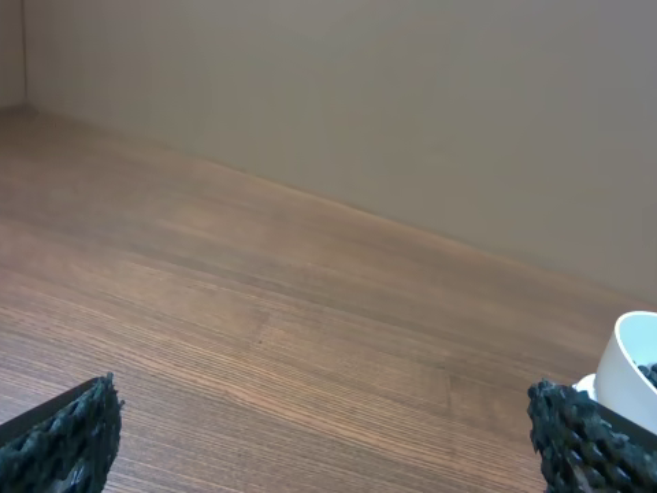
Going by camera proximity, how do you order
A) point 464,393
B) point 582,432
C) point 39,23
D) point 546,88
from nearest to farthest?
1. point 582,432
2. point 464,393
3. point 546,88
4. point 39,23

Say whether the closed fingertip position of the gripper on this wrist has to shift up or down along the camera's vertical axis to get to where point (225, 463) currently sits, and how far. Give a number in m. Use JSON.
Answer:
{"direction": "down", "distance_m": 0.092}

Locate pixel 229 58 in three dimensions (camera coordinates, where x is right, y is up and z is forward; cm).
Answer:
(-12.6, 24.0, 56.7)

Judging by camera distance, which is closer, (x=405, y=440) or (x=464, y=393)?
(x=405, y=440)

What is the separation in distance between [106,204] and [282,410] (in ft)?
0.965

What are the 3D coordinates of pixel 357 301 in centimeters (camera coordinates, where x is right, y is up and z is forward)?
(2.9, -5.4, 43.1)

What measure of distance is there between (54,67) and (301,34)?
351 millimetres

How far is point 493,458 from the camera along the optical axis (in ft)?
1.020

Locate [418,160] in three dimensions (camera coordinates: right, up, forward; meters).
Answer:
(0.118, 0.113, 0.585)

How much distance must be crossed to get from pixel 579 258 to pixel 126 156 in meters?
0.615

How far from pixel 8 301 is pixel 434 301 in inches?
14.65

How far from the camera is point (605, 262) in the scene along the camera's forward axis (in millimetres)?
599

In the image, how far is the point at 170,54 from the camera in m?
0.577

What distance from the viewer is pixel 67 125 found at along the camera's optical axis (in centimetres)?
59.8

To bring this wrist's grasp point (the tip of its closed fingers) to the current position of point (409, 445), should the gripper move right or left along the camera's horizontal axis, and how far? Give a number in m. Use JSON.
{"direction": "right", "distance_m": 0.055}

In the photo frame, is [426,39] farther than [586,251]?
No

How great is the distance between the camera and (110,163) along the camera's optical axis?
535 millimetres

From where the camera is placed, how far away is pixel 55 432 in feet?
0.244

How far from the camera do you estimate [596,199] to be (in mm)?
563

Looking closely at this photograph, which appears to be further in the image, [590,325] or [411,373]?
[590,325]

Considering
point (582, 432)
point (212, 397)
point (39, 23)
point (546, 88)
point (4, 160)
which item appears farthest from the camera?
point (39, 23)

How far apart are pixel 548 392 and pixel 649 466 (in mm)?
32

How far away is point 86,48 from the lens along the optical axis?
0.591 meters

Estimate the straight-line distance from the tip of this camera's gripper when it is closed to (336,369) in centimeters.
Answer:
25.7

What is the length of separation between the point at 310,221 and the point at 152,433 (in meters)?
0.329

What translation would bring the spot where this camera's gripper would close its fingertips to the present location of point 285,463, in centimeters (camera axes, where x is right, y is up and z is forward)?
(-2.7, -9.7, 17.1)

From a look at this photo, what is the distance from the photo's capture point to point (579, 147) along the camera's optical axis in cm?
54.0
